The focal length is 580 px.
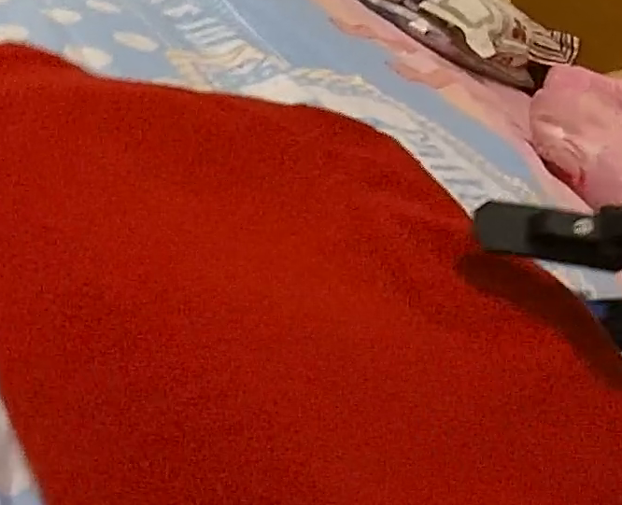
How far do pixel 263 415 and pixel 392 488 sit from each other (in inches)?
1.37

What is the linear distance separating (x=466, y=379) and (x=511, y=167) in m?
0.439

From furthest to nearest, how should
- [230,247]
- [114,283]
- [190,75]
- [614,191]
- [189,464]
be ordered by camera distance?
[614,191] → [190,75] → [230,247] → [114,283] → [189,464]

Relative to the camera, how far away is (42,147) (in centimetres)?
15.8

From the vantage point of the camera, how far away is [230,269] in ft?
0.509

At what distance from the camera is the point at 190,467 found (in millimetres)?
109

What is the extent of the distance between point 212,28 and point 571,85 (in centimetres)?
43.9

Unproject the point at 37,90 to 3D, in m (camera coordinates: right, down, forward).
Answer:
(-0.088, -0.059, 0.172)

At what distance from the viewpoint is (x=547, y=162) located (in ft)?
2.132

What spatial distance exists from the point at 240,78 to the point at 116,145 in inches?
8.88

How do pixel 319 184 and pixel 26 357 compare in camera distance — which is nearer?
pixel 26 357

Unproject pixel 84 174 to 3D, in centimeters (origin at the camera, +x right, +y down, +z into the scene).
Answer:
(-6.5, -2.5, 15.7)

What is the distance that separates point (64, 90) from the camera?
6.97 inches

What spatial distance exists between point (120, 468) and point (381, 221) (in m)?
0.128

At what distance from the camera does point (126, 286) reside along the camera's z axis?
13.5 cm

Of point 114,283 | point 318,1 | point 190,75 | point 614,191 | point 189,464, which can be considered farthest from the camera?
point 318,1

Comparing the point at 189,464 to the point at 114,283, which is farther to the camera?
the point at 114,283

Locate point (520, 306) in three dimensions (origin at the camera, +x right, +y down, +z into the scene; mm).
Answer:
(73, 16, 188)

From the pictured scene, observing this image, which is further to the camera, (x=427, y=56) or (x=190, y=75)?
(x=427, y=56)

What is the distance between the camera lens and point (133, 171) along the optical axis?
168 mm

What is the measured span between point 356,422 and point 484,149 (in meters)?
0.469

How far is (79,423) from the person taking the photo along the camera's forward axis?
0.366 ft

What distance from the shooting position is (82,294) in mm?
129
